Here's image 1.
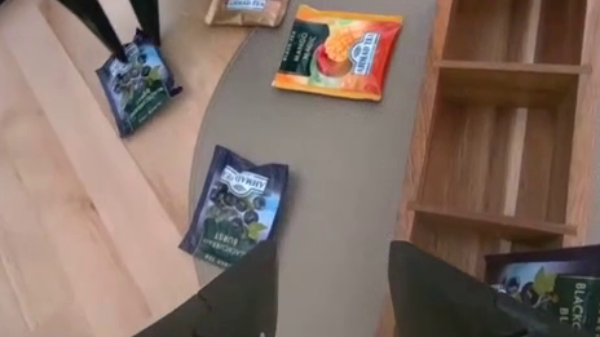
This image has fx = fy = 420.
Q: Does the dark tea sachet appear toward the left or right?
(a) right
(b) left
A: a
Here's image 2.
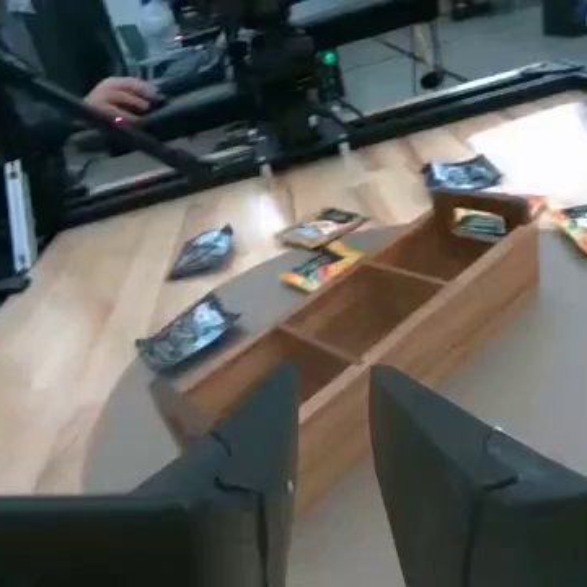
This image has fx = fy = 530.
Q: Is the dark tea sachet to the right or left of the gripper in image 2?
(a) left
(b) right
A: a
